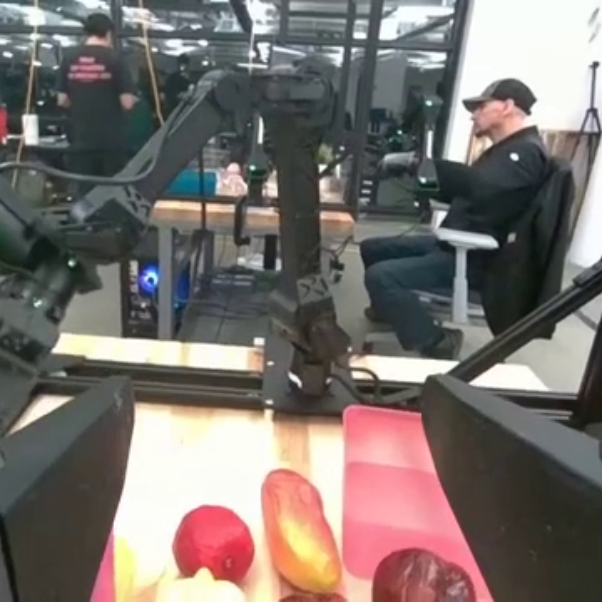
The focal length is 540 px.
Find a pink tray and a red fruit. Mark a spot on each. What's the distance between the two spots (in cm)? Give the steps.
Pink tray: at (395, 507), depth ≈ 54.9 cm
Red fruit: at (213, 545), depth ≈ 42.5 cm
Difference in the image plane ≈ 18.1 cm
Depth difference = 54.9 - 42.5 = 12.4 cm
Distance = sqrt(difference in the image plane^2 + depth difference^2) = sqrt(18.1^2 + 12.4^2) = 21.9 cm
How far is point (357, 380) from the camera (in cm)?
75.0
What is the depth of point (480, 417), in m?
0.086
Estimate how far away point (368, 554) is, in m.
0.466
